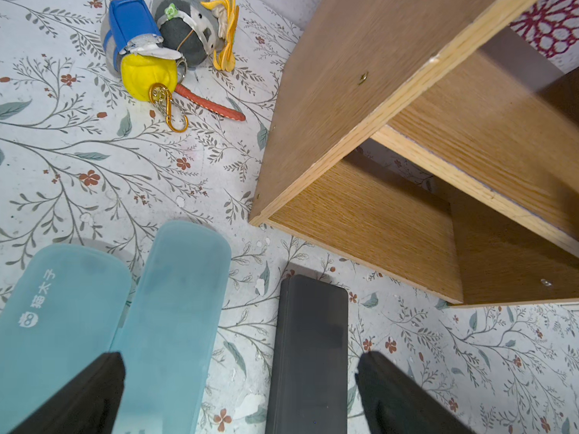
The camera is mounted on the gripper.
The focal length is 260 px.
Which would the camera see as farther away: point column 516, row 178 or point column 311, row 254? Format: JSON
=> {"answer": "point column 311, row 254"}
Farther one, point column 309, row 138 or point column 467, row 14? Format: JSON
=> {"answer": "point column 309, row 138"}
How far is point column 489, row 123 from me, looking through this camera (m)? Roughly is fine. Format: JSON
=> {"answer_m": 0.22}
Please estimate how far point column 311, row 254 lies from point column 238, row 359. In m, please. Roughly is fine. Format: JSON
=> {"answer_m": 0.13}
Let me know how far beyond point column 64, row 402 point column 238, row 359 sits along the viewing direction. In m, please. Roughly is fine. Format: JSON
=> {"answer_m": 0.17}
